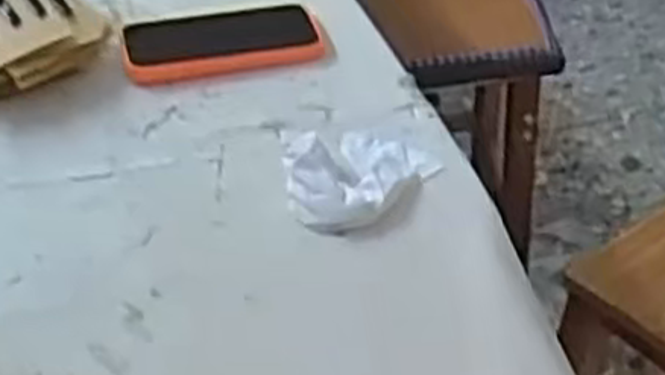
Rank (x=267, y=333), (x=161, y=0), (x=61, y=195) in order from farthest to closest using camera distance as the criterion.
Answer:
(x=161, y=0) > (x=61, y=195) > (x=267, y=333)

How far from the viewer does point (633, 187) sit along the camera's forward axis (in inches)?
79.70

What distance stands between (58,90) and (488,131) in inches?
46.37

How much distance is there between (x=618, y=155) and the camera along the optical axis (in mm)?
2080

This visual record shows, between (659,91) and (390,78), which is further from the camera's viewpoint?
(659,91)

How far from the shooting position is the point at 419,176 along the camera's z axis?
0.866m

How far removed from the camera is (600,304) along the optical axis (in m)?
1.125

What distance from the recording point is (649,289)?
44.26 inches

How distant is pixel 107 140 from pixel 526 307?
0.349m

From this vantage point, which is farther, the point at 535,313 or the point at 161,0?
the point at 161,0

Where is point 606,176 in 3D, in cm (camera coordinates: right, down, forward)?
(47.0, -1.8, 202.7)

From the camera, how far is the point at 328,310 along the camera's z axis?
77.3cm

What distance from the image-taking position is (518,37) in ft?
5.748

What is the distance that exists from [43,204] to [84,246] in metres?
0.060

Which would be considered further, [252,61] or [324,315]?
[252,61]

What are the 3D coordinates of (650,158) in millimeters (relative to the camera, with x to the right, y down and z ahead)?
(559, -51, 2077)

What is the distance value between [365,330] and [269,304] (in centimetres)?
6.4

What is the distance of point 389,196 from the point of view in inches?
32.94

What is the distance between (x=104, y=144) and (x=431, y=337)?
31.0cm

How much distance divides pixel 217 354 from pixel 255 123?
24.2cm

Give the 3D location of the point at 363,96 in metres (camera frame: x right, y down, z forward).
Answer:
(0.025, -0.073, 0.948)

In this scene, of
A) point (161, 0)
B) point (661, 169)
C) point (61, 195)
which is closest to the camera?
point (61, 195)

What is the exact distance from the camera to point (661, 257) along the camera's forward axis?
3.816 ft
